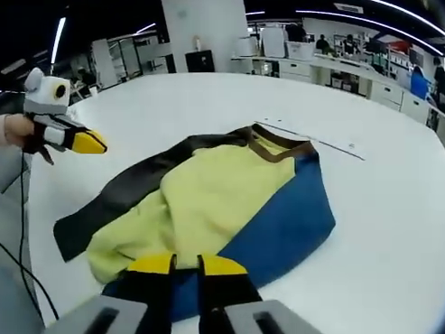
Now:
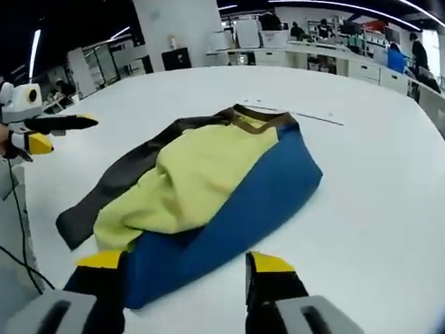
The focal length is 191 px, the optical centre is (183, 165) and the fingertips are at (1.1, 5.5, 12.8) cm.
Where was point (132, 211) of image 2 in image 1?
[125, 242]
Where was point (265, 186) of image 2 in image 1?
[273, 230]
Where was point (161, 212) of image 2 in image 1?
[156, 246]
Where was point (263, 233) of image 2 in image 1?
[266, 279]
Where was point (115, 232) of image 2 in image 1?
[108, 258]
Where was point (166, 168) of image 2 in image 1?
[167, 198]
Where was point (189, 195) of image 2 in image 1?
[188, 233]
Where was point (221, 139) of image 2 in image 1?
[234, 164]
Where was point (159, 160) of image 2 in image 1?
[162, 186]
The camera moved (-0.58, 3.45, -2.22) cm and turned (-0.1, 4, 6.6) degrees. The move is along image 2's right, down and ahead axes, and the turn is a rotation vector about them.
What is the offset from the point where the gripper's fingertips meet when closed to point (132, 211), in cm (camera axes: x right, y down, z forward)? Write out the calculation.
In image 1: (125, 242)
Lens distortion: too large to triangulate
Depth by eye ≈ 20.2 cm
Right of the camera ≈ -5.7 cm
Down from the camera ≈ 5.2 cm
From the fingertips = (right, down, depth) − fingertips = (-5.7, 5.2, 20.2) − (1.1, 5.5, 12.8) = (-6.8, -0.3, 7.4) cm
Is that point where the fingertips would close? no
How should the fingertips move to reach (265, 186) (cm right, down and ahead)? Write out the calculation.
In image 1: (273, 230)
Lens distortion: too large to triangulate
Depth by eye ≈ 20.8 cm
Right of the camera ≈ 9.7 cm
Down from the camera ≈ 2.5 cm
From the fingertips = (right, down, depth) − fingertips = (9.7, 2.5, 20.8) − (1.1, 5.5, 12.8) = (8.6, -3.0, 8.0) cm
Is that point where the fingertips would close? no
